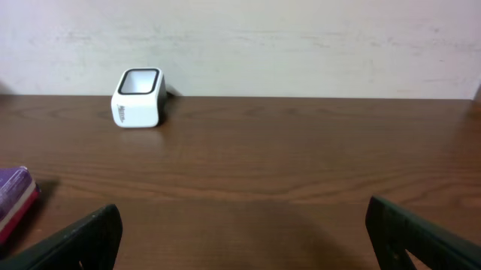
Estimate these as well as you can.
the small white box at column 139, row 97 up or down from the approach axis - Down.
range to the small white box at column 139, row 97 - 45.5 centimetres.
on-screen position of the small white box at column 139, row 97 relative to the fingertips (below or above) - Above.
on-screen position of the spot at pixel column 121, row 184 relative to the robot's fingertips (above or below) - Above.
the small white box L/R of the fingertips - Left.
